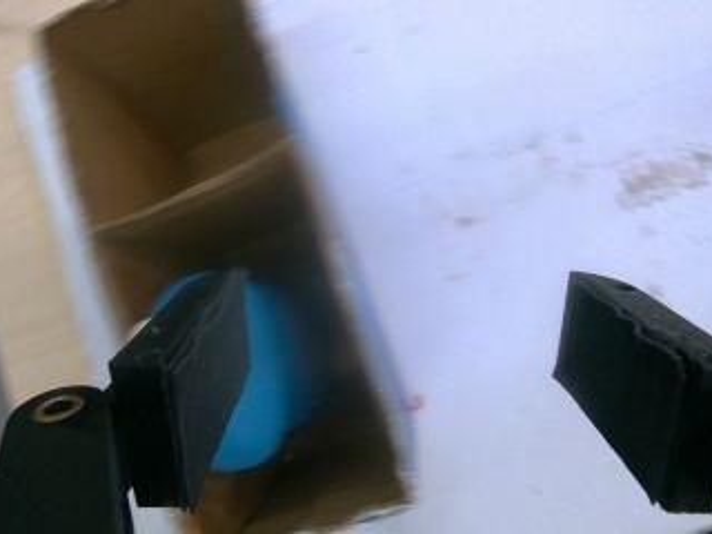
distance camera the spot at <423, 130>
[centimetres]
36.6 centimetres
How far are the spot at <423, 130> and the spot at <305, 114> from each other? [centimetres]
9.2 centimetres
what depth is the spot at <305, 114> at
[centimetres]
37.4 centimetres
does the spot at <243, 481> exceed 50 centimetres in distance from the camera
no
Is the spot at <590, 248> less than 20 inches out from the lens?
yes
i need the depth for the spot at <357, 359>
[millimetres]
350 millimetres
